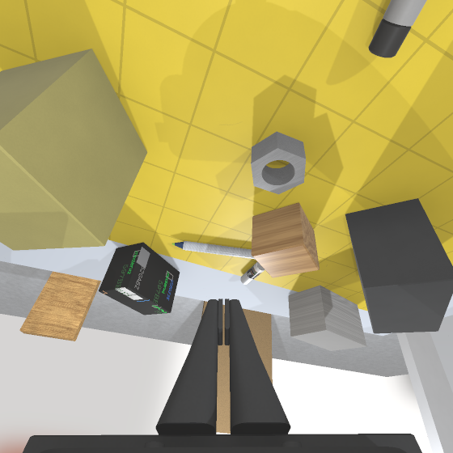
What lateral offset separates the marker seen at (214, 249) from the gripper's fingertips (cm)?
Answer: left: 1.2 cm
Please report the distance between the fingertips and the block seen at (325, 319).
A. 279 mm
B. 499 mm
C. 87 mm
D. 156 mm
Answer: A
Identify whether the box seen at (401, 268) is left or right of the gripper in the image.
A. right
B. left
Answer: A
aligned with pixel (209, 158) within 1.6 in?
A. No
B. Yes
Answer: B
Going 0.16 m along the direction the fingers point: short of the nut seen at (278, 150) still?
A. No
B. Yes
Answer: A
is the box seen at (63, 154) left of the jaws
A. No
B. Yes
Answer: B
